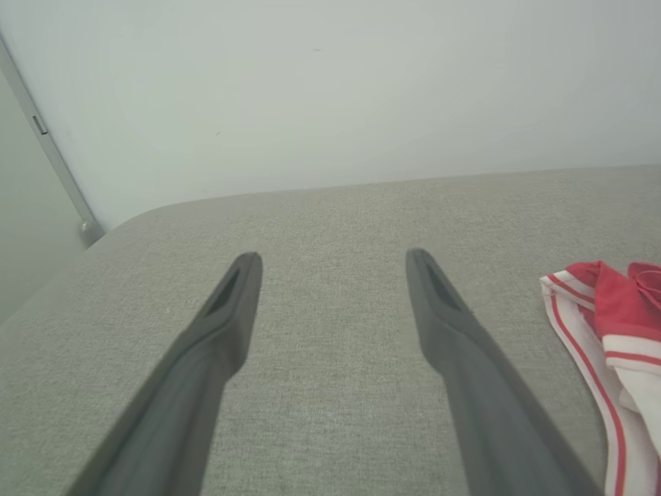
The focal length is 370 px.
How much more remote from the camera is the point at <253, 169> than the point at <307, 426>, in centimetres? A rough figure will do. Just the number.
51
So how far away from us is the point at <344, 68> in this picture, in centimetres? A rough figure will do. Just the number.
59
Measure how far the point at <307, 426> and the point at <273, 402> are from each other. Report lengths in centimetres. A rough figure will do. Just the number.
3
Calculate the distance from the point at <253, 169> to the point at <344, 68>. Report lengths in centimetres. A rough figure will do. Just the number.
26
